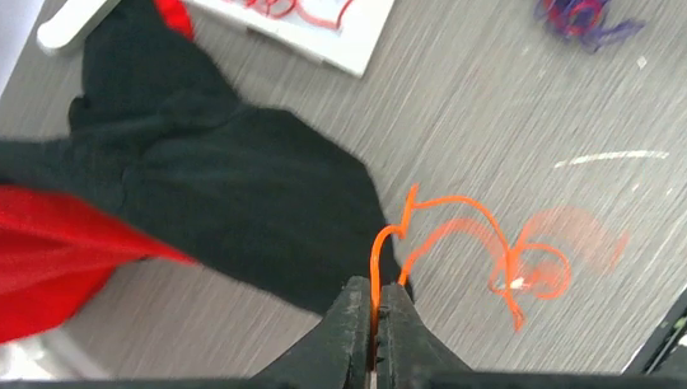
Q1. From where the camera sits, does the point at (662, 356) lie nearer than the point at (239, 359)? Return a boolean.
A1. true

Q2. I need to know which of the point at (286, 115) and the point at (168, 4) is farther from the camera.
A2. the point at (168, 4)

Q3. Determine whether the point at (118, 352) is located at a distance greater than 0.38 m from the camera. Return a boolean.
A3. true

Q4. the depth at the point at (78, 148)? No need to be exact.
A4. 0.20 m

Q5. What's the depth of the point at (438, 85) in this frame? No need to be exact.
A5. 0.46 m

